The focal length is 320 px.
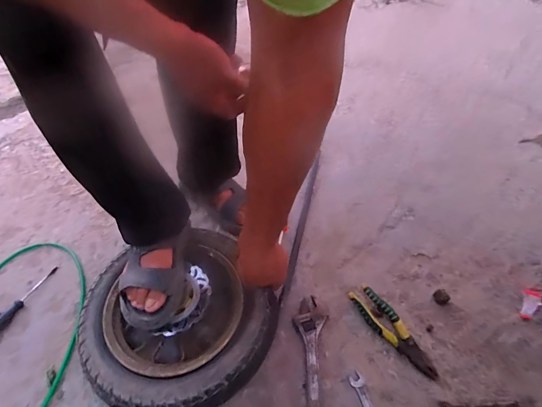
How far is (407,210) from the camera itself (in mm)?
884

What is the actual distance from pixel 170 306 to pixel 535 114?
4.437ft

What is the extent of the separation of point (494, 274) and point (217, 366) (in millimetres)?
629

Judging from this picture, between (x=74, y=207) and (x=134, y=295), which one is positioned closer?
(x=134, y=295)

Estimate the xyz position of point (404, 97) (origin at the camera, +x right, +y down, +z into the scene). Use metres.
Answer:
(0.502, -0.402, 1.276)

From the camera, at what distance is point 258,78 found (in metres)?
0.299

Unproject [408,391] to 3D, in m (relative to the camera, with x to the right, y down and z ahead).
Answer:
(0.240, 0.333, 0.593)

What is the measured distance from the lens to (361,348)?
637mm

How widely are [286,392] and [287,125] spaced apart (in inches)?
19.46

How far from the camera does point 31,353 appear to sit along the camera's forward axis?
0.600 metres

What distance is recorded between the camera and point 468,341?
2.125 feet

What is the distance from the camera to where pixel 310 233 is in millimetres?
823

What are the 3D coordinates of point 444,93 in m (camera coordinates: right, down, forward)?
(0.665, -0.427, 1.313)

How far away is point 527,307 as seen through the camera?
27.60 inches

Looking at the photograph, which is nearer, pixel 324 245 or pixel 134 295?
pixel 134 295

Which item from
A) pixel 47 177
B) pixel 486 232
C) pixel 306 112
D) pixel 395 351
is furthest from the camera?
pixel 47 177

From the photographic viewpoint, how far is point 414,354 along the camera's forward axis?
626 mm

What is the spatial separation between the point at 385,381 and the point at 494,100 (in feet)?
3.593

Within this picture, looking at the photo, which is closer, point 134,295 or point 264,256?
point 264,256

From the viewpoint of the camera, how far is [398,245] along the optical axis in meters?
0.816

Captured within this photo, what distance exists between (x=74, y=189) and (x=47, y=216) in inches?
4.29

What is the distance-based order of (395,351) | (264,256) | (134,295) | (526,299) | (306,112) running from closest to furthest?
(306,112) < (264,256) < (134,295) < (395,351) < (526,299)

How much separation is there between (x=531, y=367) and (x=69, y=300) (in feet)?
3.000
